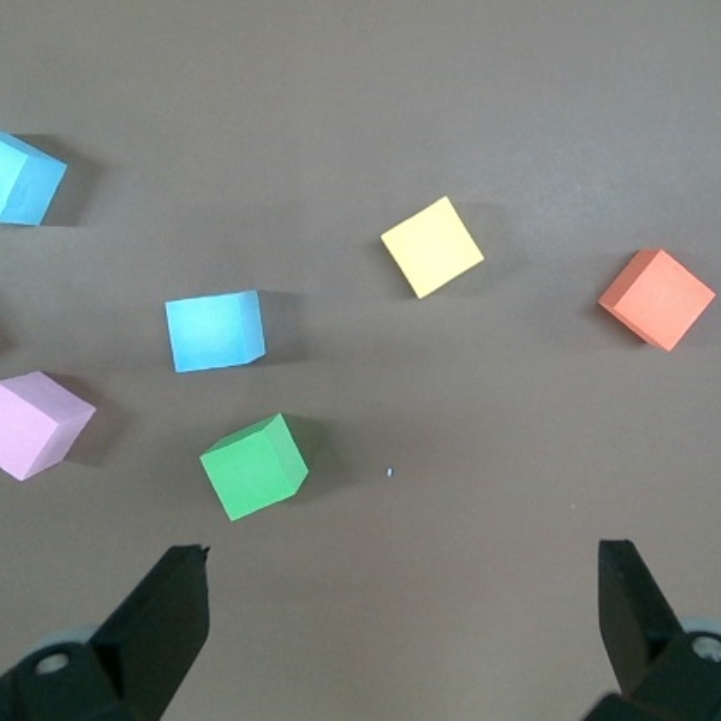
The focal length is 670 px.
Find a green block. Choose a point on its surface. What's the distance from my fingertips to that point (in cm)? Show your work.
Where the fingertips would meet: pixel (403, 553), depth ~ 16.4 cm
Green block: pixel (256, 466), depth ~ 55.0 cm
Ahead = object depth - fingertip depth = 55.0 - 16.4 = 38.6 cm
Right of the fingertips ~ -14.7 cm
Down from the fingertips ~ 6.8 cm
Straight-line distance = sqrt(ahead**2 + right**2 + down**2) = sqrt(38.6**2 + (-14.7)**2 + 6.8**2) = 41.9 cm
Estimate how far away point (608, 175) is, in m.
0.588
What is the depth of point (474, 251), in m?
0.536
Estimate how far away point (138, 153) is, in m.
0.586
